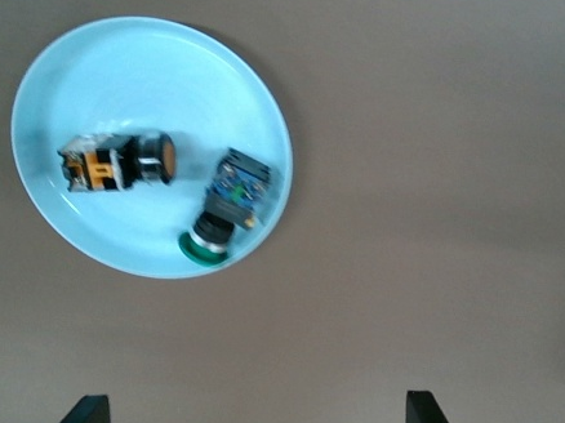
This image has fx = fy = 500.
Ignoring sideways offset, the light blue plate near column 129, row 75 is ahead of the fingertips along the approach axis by 6.8 inches.
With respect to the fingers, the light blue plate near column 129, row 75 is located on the left.
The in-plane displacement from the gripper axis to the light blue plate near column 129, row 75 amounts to 3.8 inches left and 5.4 inches up.
